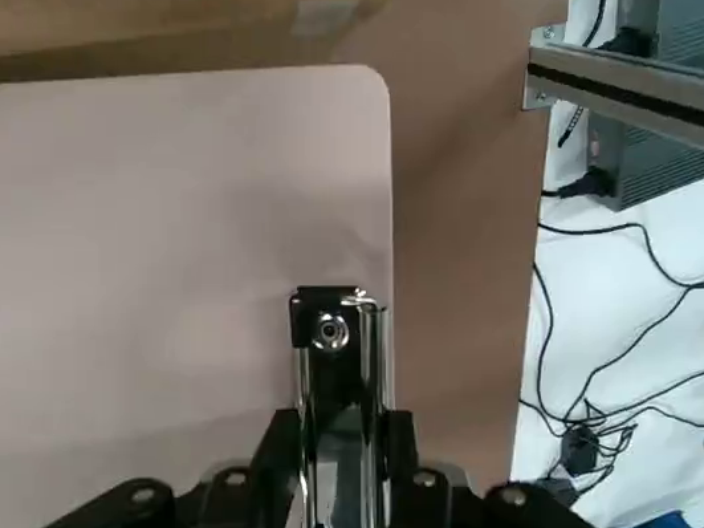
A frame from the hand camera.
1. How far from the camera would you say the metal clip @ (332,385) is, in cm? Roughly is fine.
14 centimeters
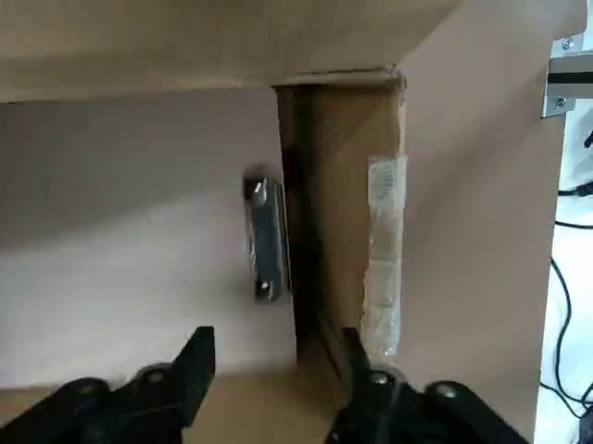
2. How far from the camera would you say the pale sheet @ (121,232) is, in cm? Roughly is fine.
25 centimeters
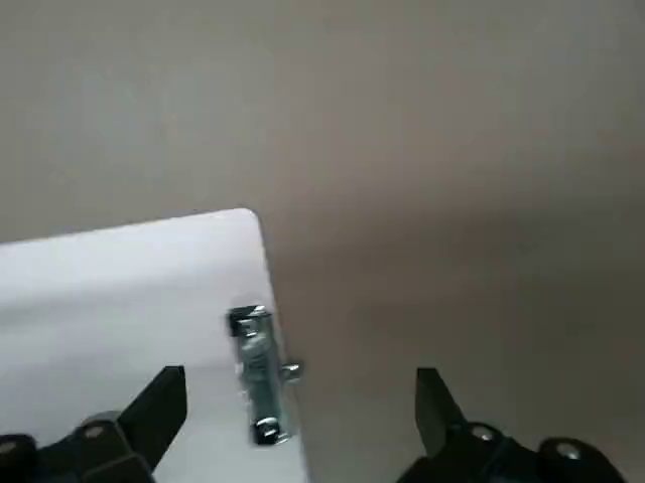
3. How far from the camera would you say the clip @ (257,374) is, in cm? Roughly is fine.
26 centimeters
